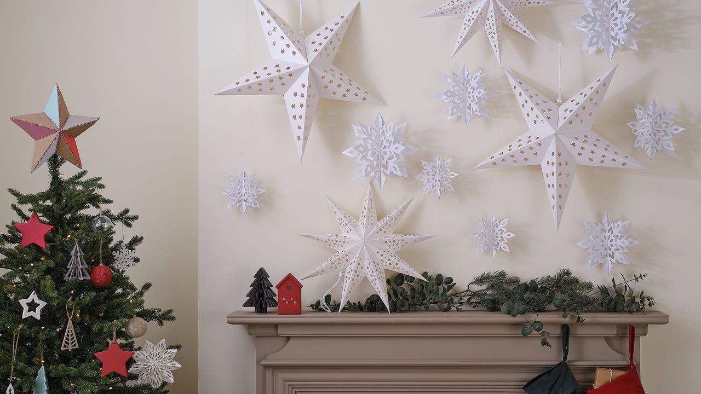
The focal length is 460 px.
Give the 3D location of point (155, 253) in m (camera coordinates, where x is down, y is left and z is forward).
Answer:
(0.23, 0.80, 1.88)

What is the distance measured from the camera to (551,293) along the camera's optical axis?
167 cm

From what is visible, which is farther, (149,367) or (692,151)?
(692,151)

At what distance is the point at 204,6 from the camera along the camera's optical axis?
1883mm

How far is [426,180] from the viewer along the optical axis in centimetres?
174

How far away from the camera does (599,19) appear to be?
64.2 inches

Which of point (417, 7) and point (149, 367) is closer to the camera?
point (149, 367)

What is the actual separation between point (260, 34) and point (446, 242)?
3.64 feet

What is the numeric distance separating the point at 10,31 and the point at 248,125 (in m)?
0.98

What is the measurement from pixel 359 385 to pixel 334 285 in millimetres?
378

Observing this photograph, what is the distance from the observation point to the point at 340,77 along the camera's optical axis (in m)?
1.71

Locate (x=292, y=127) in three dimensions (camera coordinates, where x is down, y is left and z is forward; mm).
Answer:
(-258, 215, 1714)

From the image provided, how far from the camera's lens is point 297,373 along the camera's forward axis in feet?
5.60

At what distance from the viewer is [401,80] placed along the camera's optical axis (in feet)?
5.94

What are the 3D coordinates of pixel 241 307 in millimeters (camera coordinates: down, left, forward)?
(437, 429, 1813)

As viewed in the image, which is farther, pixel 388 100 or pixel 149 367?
pixel 388 100

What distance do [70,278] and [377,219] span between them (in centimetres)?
101

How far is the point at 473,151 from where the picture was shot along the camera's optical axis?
70.1 inches

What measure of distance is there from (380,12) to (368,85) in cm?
30

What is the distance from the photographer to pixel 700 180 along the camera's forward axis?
67.4 inches

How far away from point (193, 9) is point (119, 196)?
862mm
